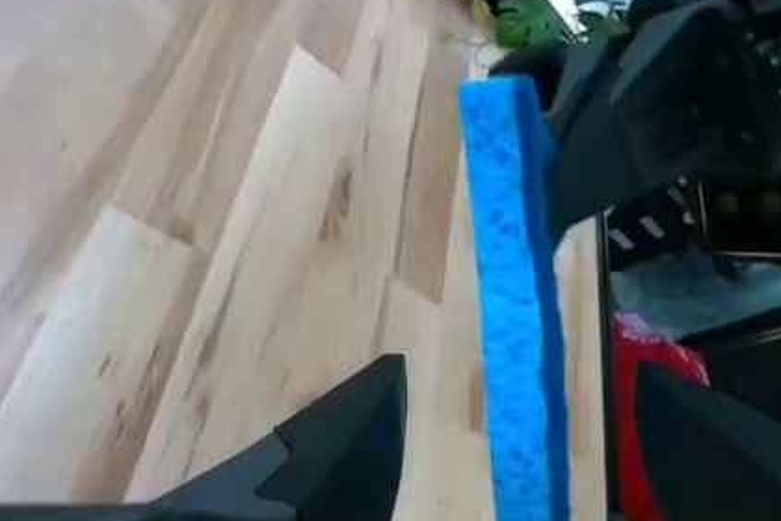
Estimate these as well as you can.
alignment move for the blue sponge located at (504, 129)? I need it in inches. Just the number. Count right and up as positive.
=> -0.2, 1.7
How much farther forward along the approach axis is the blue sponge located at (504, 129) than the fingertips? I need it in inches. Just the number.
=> 1.3
